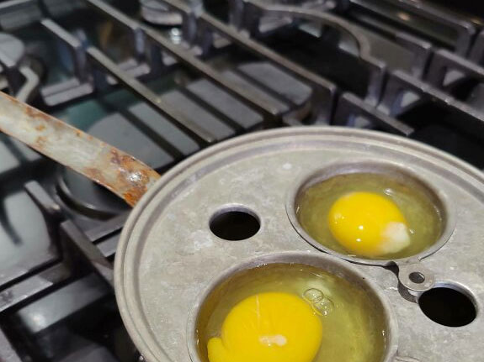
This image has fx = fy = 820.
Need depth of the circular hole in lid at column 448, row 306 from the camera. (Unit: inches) It's 13.1 inches away.
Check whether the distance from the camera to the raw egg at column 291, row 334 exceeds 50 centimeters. Nope
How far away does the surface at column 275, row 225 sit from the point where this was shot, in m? It's 0.342 meters away.
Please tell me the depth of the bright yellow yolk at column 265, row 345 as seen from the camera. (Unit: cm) It's 31.4 centimeters away.
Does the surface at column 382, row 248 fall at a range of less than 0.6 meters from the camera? Yep
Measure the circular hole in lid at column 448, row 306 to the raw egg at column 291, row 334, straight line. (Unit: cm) Roughly 6.6 centimeters.
